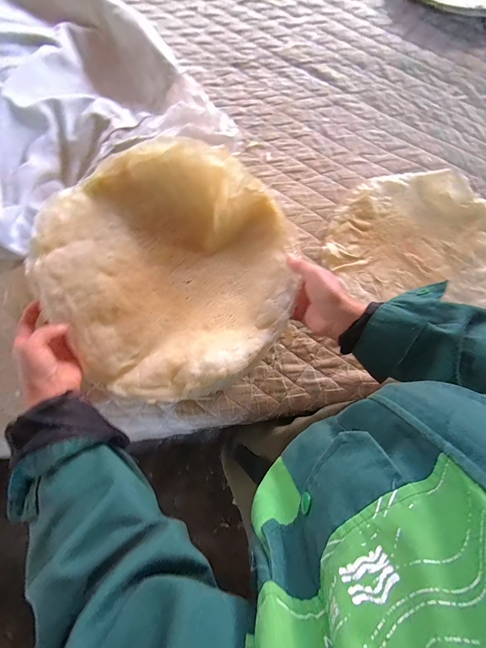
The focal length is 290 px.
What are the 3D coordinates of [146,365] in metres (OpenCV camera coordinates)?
(-0.126, 0.055, 0.379)

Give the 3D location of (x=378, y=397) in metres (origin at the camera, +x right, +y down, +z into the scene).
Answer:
(0.114, 0.062, 0.245)

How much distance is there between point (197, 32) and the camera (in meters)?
0.682

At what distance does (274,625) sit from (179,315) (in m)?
0.329

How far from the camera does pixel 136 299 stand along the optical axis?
407 millimetres

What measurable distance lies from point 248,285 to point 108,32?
650 mm

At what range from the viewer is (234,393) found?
52.1 cm

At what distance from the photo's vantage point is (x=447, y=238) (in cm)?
59.1

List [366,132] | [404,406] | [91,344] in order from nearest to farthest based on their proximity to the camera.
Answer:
[404,406], [91,344], [366,132]

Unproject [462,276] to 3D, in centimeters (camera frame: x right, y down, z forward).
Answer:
(43.1, -9.3, 56.7)

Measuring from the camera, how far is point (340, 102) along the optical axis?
667mm

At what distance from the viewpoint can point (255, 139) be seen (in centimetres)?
63.9

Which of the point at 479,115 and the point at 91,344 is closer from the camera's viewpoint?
the point at 91,344

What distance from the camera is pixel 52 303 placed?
0.380 meters

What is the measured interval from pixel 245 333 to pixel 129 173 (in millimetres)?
295

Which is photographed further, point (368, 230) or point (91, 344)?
point (368, 230)

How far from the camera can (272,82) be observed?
66.2 centimetres

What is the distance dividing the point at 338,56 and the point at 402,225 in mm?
448

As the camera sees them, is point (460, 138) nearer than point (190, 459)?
Yes

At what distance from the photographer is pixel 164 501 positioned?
1.168 m

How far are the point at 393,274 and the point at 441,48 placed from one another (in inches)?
24.11

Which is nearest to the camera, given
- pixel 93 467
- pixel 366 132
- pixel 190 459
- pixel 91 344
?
pixel 93 467

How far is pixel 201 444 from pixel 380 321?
120.1cm
